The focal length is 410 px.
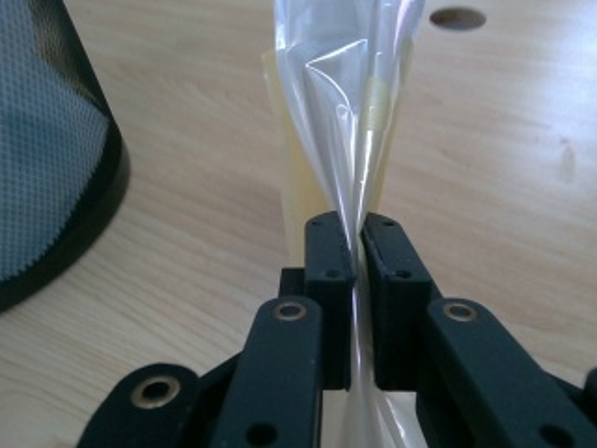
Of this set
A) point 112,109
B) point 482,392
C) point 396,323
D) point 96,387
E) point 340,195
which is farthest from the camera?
point 112,109

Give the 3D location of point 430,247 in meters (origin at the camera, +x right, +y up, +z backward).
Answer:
(0.069, -0.012, -0.208)

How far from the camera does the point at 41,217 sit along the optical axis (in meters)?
0.21

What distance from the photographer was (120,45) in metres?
0.40

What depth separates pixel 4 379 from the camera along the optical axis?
0.19 metres

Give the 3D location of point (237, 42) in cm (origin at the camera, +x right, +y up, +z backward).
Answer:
(-5.6, 16.9, -37.8)

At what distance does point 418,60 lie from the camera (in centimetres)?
32.5

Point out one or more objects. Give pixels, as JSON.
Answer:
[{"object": "clear plastic bag", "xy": [351, 103]}]

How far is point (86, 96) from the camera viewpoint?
0.764 feet

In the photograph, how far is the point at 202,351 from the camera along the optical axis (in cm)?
18.6

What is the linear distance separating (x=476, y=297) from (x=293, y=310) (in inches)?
5.66

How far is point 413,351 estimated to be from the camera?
0.249ft

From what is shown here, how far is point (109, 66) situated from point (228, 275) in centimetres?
27.0

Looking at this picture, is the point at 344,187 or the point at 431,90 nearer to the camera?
the point at 344,187

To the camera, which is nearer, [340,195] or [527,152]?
[340,195]

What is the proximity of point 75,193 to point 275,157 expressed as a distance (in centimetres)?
11.6

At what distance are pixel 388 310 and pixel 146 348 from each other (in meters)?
0.15

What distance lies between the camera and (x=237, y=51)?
0.36m
